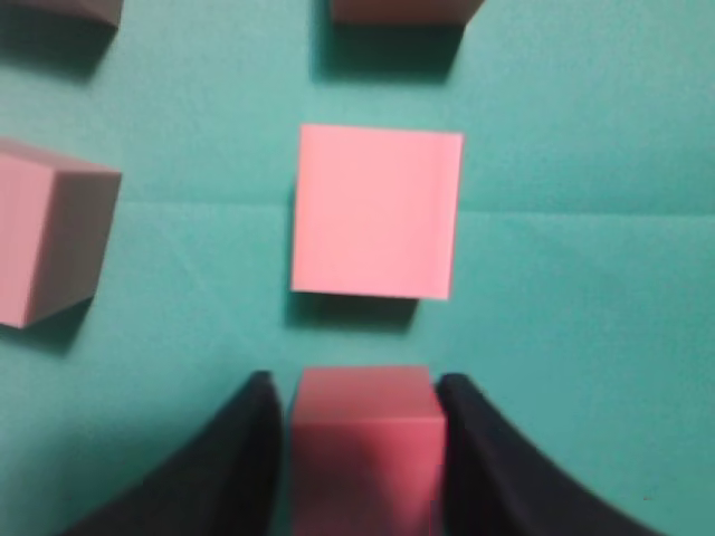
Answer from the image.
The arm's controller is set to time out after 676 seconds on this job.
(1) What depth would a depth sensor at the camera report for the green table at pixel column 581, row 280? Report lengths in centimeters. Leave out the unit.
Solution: 14.1
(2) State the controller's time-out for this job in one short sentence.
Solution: The controller times out after 676 seconds.
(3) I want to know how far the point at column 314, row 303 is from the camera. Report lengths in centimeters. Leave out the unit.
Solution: 13.4
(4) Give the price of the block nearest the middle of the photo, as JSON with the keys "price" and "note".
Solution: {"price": null, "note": "The price can't be told from the photo."}
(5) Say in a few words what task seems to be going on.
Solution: Picking up or placing blocks
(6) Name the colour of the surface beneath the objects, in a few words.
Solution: Teal green
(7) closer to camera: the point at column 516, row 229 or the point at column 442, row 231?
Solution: point at column 442, row 231
